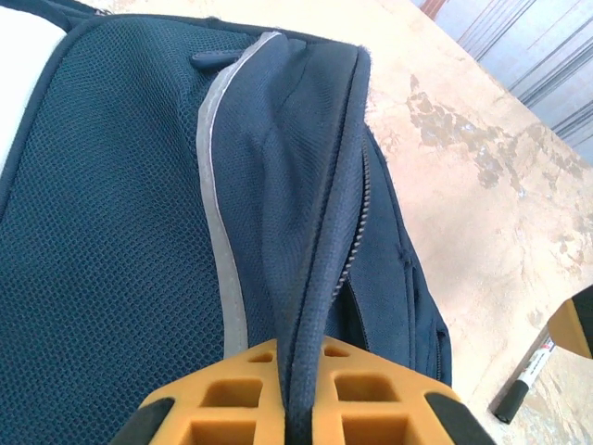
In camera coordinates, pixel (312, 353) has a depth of 65 mm.
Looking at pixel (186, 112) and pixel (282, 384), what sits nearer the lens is pixel (282, 384).
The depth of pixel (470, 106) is 482 mm.
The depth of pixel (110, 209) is 151 mm.
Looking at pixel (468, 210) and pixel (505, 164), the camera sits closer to pixel (468, 210).
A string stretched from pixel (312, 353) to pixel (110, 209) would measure 121 mm.
